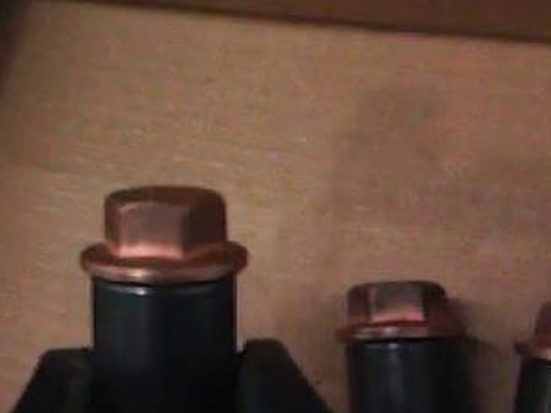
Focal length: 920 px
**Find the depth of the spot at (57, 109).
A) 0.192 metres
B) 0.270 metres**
A

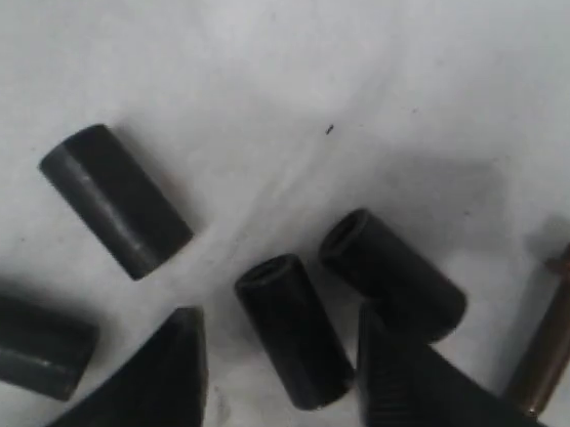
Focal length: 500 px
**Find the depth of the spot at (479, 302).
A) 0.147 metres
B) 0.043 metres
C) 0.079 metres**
A

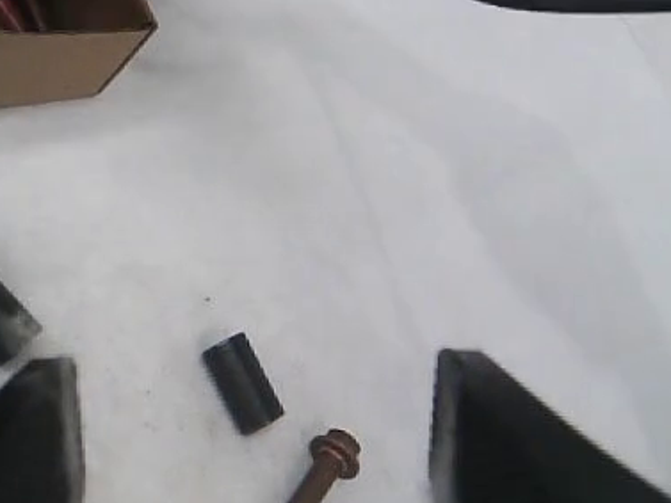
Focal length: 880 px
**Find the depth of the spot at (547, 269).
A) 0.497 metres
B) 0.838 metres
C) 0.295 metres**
A

